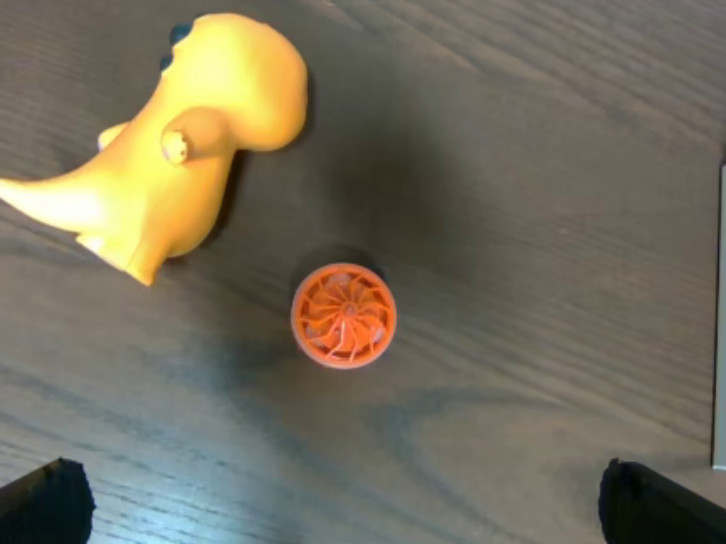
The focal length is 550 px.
How far back from the lens is the yellow dinosaur toy near column 136, row 198? In mm, please. Digits only.
225

Planning a pinch grasp: is the orange disc near column 345, row 304 narrower than the 88 millimetres finger gap? Answer yes or no.
Yes

Estimate the distance between the camera and the orange disc near column 345, row 304. In mm, please. Digits only.
262

